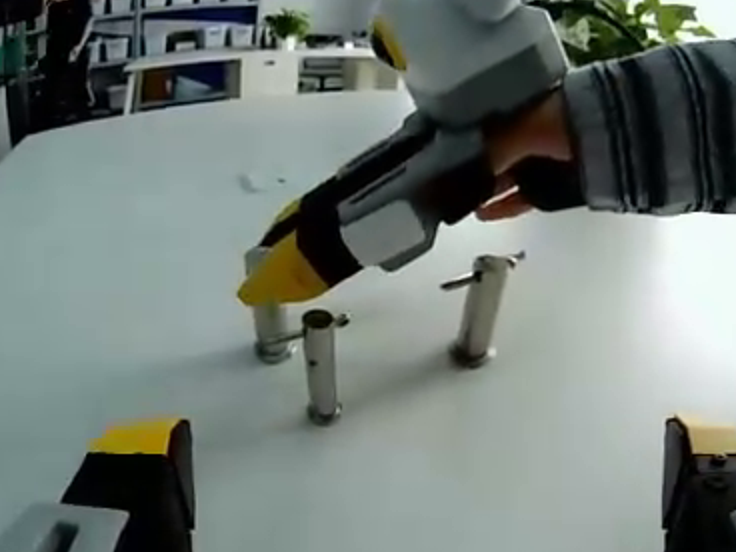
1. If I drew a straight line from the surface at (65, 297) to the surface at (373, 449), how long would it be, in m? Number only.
0.26
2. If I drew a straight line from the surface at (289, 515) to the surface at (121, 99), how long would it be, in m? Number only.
5.04
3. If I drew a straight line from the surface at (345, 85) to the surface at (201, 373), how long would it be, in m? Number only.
3.80
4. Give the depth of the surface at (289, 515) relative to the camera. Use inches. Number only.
6
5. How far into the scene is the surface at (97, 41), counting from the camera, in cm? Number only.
361
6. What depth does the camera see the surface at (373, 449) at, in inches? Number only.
8
